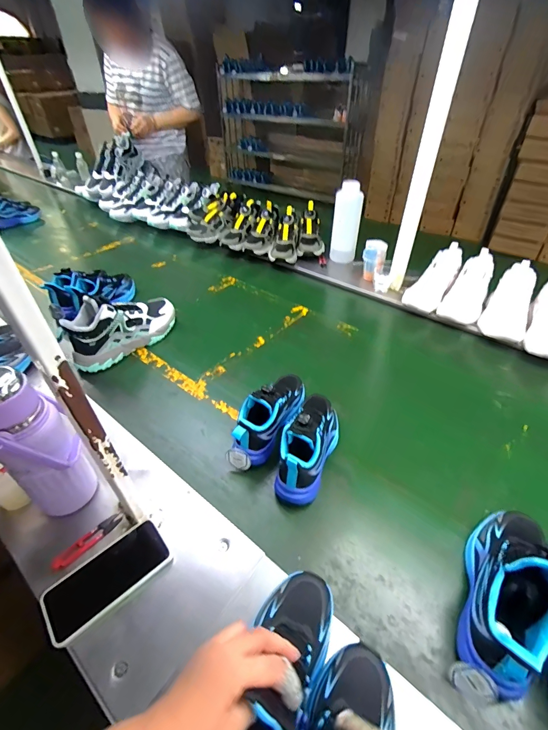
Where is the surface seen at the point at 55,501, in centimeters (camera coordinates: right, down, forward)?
(-34.3, 21.4, 53.8)

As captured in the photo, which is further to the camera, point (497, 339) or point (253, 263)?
point (253, 263)

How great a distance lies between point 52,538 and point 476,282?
46.15 inches

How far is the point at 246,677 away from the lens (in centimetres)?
28.9

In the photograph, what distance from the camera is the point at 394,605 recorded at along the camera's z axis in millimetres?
476

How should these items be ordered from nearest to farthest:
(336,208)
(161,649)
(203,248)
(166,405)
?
(161,649)
(166,405)
(336,208)
(203,248)

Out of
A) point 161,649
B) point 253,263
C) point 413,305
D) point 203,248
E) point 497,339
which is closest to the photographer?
point 161,649

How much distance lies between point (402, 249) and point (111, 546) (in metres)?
1.028

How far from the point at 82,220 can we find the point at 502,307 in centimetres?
204.9

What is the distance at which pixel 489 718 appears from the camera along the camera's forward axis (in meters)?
0.394

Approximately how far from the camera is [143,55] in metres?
1.875

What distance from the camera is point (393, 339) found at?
1110 millimetres

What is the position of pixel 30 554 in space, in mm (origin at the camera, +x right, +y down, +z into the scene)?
(-402, 313, 567)

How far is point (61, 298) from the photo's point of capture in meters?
0.988

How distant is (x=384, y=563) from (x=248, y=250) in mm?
1098

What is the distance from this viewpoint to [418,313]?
101.0cm

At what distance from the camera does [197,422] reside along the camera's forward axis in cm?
73.2

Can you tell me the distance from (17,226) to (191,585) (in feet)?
6.374

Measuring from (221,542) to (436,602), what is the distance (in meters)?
0.317

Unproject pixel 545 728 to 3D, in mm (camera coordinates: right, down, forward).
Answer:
(318, 425, 402)

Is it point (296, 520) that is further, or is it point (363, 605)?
point (296, 520)

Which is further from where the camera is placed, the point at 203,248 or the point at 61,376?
the point at 203,248

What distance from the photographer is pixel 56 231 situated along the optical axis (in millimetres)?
1890
